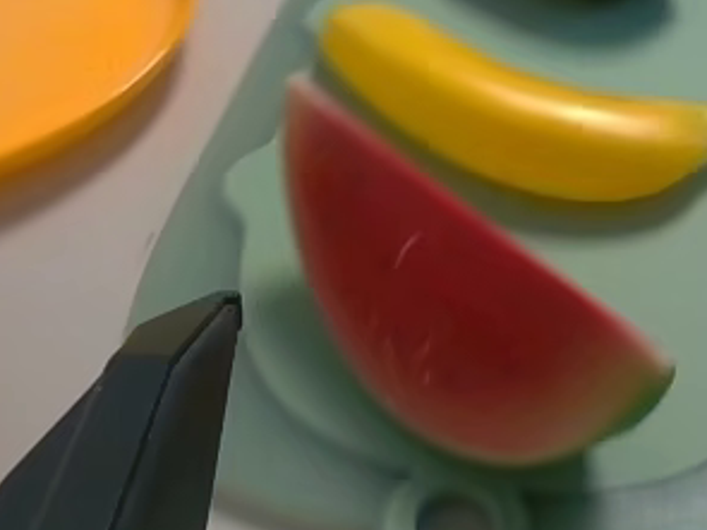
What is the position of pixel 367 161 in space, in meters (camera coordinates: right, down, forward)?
(0.004, -0.024, 0.223)

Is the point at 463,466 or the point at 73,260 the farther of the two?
the point at 73,260

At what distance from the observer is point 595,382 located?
0.18 metres

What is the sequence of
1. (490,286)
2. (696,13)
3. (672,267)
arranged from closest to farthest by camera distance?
(490,286) → (672,267) → (696,13)

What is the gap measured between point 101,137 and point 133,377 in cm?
25.2

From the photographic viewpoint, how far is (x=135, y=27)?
376 mm

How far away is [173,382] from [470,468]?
13.5cm

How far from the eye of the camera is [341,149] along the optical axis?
23.0 cm

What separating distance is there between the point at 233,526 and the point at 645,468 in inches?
3.92

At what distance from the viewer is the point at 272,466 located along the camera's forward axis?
23.6cm

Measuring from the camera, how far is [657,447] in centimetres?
22.6

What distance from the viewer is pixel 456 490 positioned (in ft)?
0.72

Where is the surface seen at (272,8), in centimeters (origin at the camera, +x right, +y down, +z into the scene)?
(-3.2, -10.3, 38.9)

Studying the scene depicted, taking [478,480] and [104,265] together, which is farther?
[104,265]

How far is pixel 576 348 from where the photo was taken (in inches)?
7.06

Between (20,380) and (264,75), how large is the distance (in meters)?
0.15

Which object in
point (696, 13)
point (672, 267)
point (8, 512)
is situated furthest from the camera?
point (696, 13)

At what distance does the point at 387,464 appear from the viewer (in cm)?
22.9

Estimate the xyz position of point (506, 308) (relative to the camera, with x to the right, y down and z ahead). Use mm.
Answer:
(31, 9, 192)

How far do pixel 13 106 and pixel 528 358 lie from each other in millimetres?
236

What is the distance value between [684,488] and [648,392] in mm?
60

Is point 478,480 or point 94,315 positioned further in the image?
point 94,315

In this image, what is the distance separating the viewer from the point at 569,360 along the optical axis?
0.18 meters
